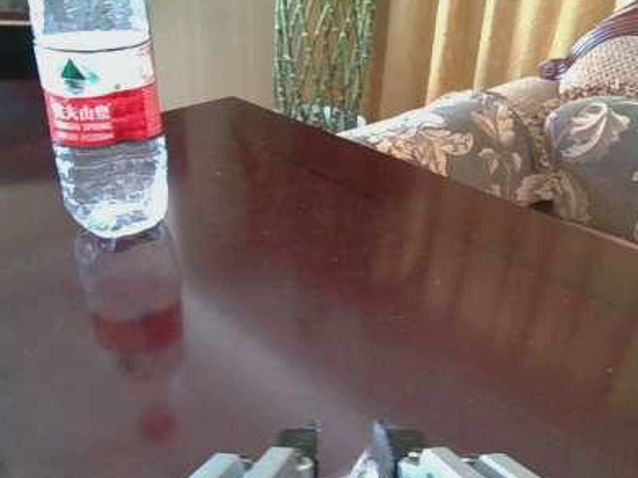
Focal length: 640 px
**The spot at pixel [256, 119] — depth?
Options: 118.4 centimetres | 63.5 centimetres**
63.5 centimetres

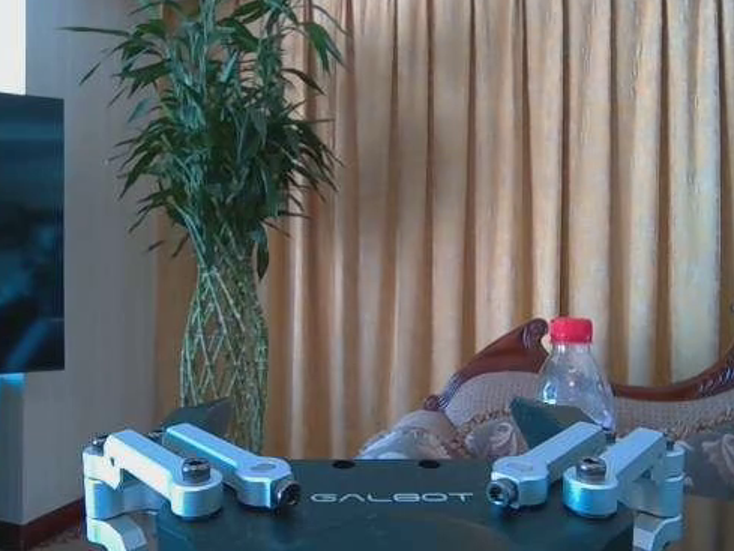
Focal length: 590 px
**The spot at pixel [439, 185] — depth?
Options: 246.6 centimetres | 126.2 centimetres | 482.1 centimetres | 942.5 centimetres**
246.6 centimetres

